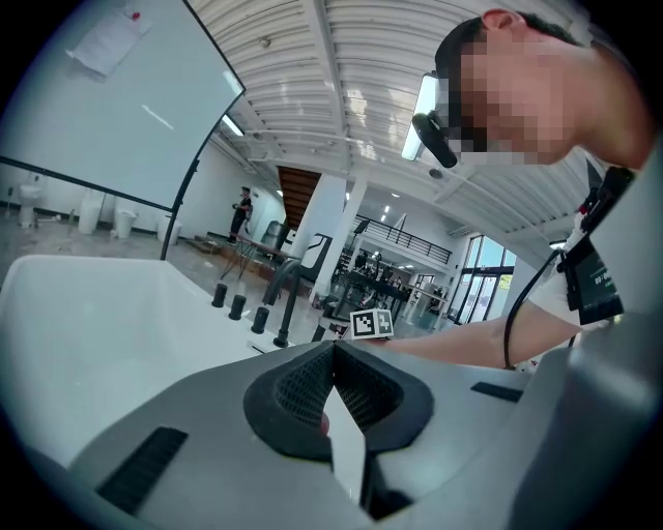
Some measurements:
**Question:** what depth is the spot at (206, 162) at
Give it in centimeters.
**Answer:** about 284.3cm

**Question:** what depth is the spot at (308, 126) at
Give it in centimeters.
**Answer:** about 220.9cm

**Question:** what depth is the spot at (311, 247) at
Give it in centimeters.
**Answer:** about 347.0cm

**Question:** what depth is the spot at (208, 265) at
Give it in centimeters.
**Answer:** about 242.1cm

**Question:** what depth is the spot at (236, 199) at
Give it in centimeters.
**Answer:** about 412.6cm

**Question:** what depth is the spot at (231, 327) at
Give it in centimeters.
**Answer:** about 44.9cm

